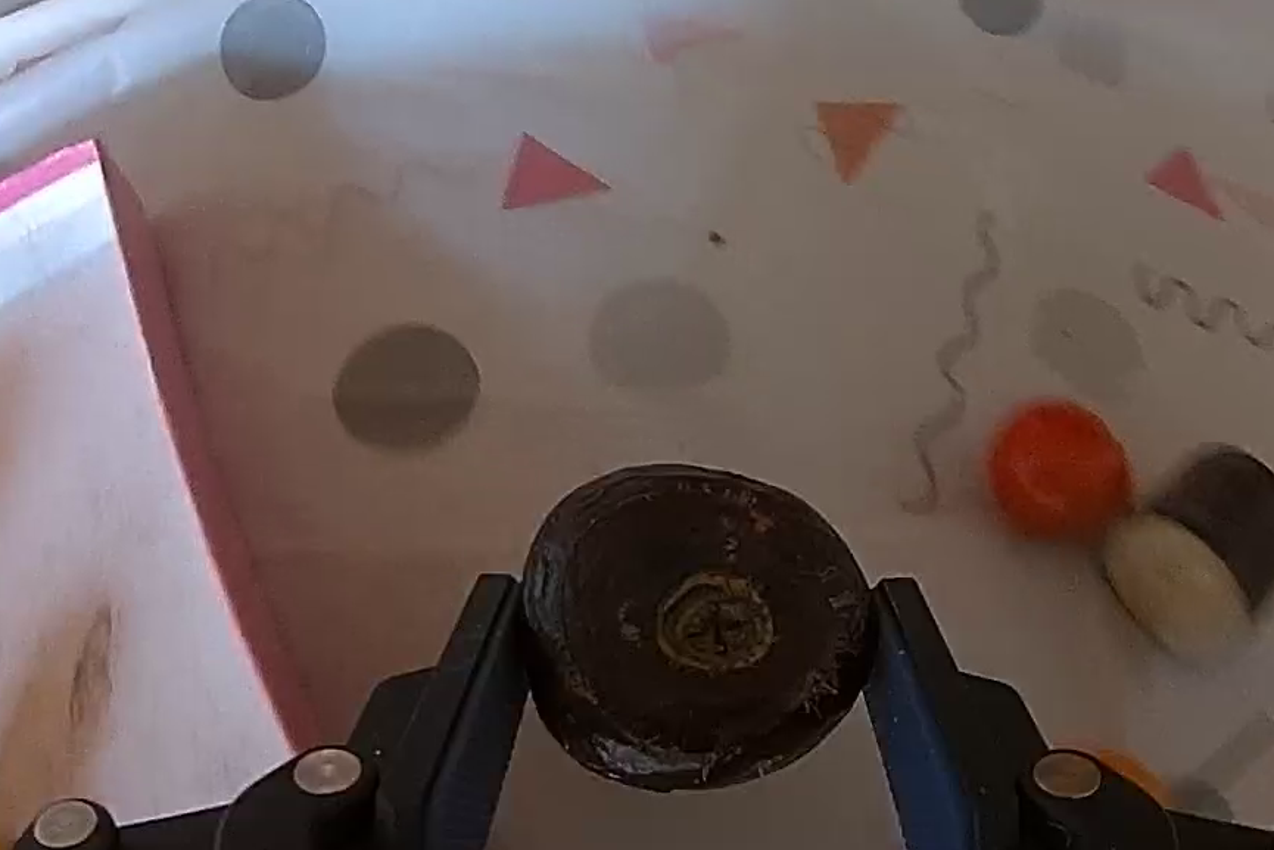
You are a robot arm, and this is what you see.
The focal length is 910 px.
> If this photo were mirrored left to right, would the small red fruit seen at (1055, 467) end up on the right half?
no
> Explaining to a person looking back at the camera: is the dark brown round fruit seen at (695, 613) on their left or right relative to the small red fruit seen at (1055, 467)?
right
